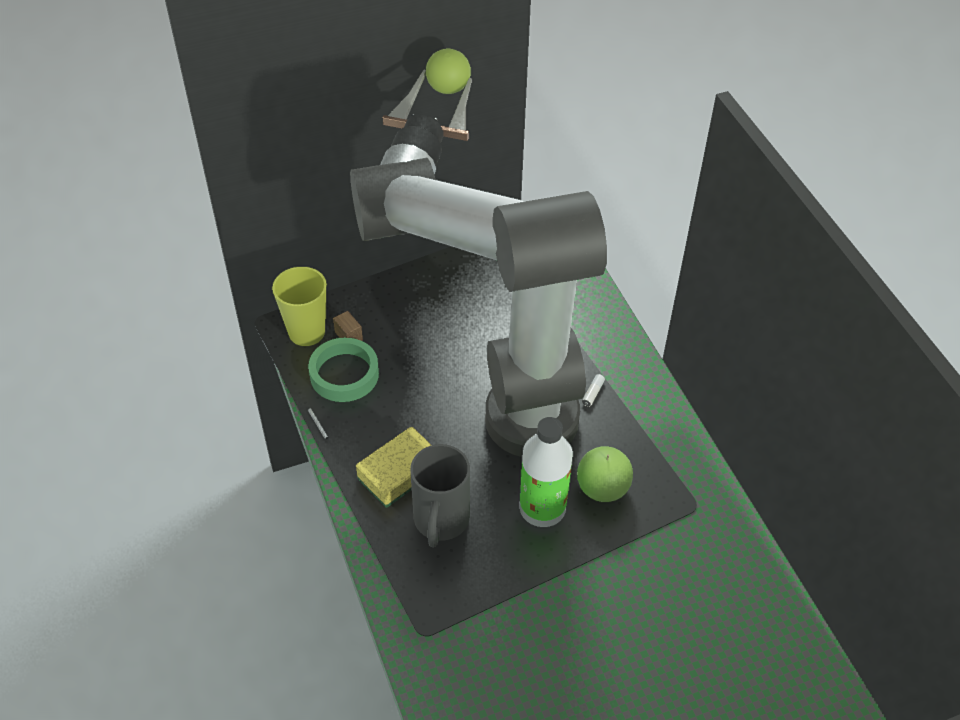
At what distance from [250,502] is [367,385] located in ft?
2.961

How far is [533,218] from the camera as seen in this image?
1.297 m

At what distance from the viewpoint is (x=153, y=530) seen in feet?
7.892

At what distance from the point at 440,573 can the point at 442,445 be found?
161mm

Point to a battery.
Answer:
[593,390]

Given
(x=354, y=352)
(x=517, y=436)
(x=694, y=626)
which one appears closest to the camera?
(x=694, y=626)

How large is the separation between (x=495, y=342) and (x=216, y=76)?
0.598 meters

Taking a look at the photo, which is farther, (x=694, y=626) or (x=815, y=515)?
(x=815, y=515)

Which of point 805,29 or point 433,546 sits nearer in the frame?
point 433,546

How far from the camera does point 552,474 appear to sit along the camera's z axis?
4.695 feet

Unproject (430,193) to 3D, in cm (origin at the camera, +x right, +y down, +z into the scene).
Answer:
(-6.2, -21.0, 149.7)

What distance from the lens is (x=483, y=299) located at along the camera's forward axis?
1772 mm

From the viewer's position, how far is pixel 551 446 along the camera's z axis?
4.637 ft

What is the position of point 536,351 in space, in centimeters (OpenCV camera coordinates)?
(6.9, -1.0, 144.9)

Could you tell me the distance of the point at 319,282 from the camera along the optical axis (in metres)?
1.676

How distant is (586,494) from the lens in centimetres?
153.2

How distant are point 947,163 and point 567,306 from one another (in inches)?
83.46

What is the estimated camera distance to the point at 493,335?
172.7 centimetres
